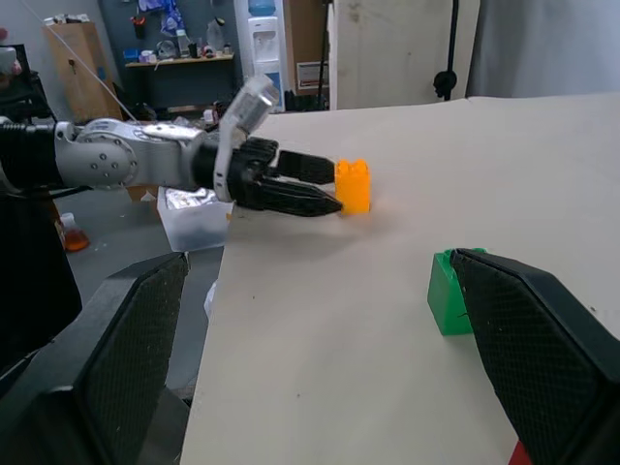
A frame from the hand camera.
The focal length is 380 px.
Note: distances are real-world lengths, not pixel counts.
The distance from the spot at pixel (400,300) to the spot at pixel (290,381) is 0.092 m.
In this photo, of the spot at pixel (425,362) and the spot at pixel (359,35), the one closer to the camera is the spot at pixel (425,362).
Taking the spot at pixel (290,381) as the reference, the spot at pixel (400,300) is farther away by 0.049 m.
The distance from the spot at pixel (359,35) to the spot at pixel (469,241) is 0.967 m.
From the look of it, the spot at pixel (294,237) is 0.325 m from the camera.
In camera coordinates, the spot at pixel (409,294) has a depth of 0.255 m.
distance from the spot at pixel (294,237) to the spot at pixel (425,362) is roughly 0.155 m
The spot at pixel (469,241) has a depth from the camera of 0.305 m.
